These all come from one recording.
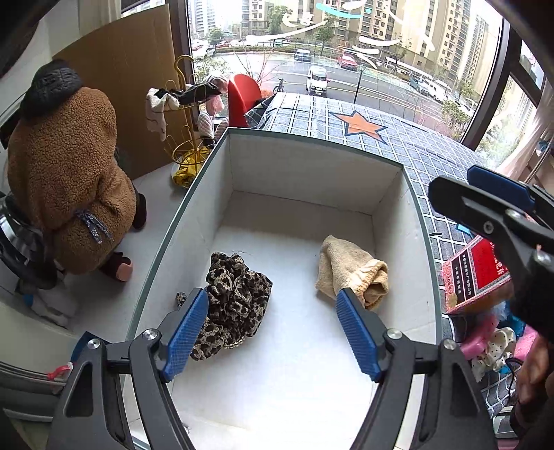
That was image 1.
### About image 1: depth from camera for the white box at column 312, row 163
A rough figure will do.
The camera is separated from the white box at column 312, row 163 by 22 cm.

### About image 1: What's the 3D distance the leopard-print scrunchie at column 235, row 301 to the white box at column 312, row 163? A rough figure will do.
The 3D distance between the leopard-print scrunchie at column 235, row 301 and the white box at column 312, row 163 comes to 16 cm.

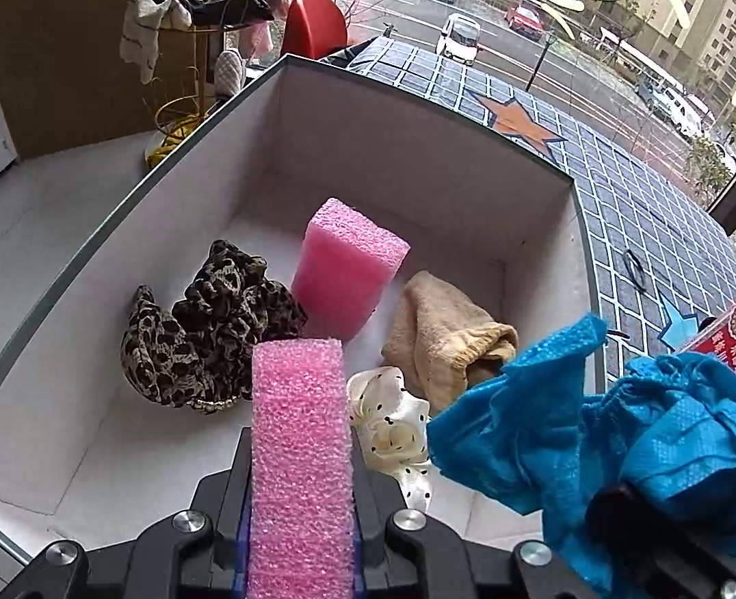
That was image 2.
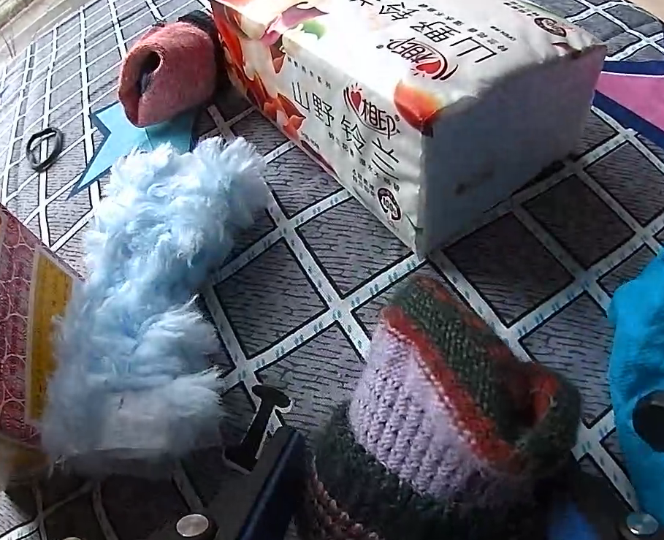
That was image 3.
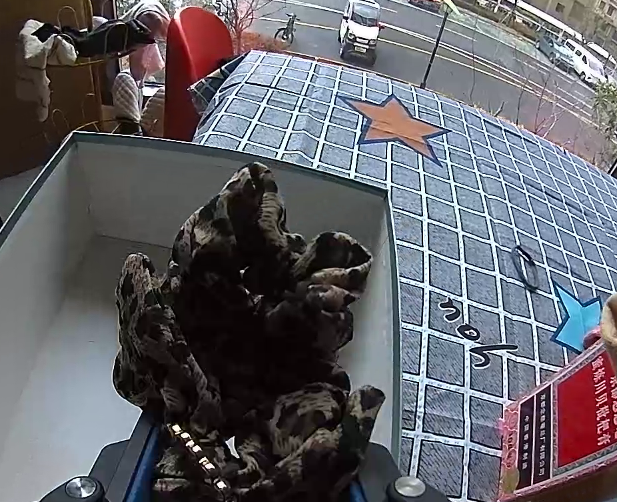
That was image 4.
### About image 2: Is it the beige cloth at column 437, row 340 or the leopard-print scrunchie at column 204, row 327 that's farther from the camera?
Out of the beige cloth at column 437, row 340 and the leopard-print scrunchie at column 204, row 327, the one further from the camera is the beige cloth.

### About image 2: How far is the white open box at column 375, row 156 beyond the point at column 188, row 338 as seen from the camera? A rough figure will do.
Along the optical axis, the white open box at column 375, row 156 is offset behind the point at column 188, row 338 by 11 cm.

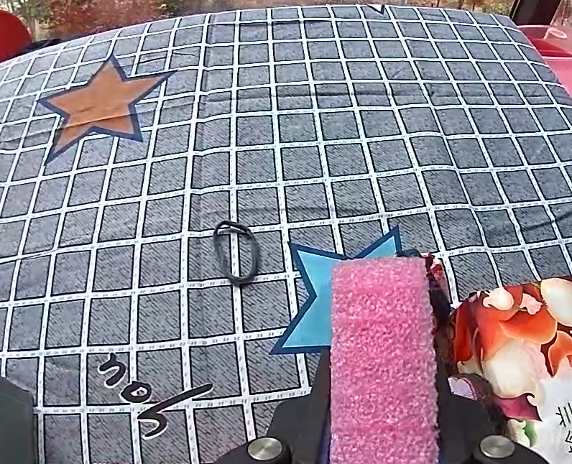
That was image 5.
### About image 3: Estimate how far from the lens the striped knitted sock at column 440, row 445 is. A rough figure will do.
Measured from the camera, the striped knitted sock at column 440, row 445 is 8 cm away.

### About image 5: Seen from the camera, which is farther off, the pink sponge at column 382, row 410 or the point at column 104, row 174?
Ranking the pink sponge at column 382, row 410 and the point at column 104, row 174 by depth, the farther comes out as the point at column 104, row 174.

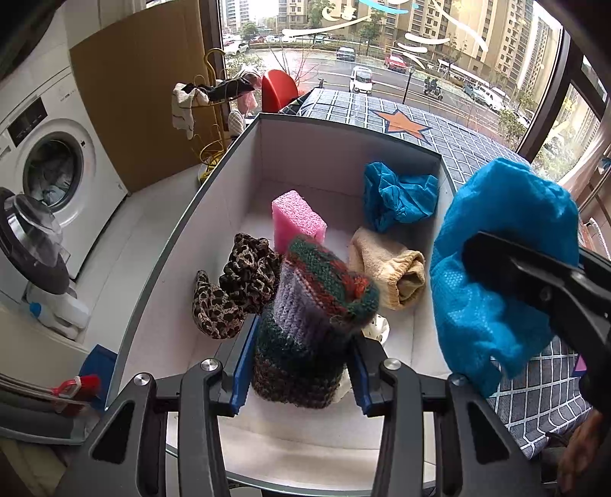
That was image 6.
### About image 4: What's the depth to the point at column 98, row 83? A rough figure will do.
The point at column 98, row 83 has a depth from the camera of 102 cm.

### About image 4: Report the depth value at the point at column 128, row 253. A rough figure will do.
From where the picture was taken, the point at column 128, row 253 is about 28 cm away.

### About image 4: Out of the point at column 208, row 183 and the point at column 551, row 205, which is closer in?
Comparing the point at column 208, row 183 and the point at column 551, row 205, the smaller distance from the camera belongs to the point at column 208, row 183.

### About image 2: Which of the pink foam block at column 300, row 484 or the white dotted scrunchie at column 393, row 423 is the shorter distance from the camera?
Looking at the pink foam block at column 300, row 484 and the white dotted scrunchie at column 393, row 423, what sits nearer the lens is the pink foam block.

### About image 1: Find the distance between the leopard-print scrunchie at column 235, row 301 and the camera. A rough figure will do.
From where the picture was taken, the leopard-print scrunchie at column 235, row 301 is about 17 cm away.

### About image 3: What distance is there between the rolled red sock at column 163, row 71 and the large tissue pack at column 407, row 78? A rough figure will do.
The vector from the rolled red sock at column 163, row 71 to the large tissue pack at column 407, row 78 has a length of 13 cm.

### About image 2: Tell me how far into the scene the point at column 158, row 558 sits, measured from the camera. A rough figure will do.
The camera sees the point at column 158, row 558 at a depth of 6 cm.

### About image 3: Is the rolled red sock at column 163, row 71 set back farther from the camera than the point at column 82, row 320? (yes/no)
yes

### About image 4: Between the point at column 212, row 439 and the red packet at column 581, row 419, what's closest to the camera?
From the camera's viewpoint, the closer of the point at column 212, row 439 and the red packet at column 581, row 419 is the point at column 212, row 439.

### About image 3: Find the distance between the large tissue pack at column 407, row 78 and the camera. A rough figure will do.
The range from the camera to the large tissue pack at column 407, row 78 is 11 cm.

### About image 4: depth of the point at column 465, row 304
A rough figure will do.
The point at column 465, row 304 is at a depth of 33 cm.

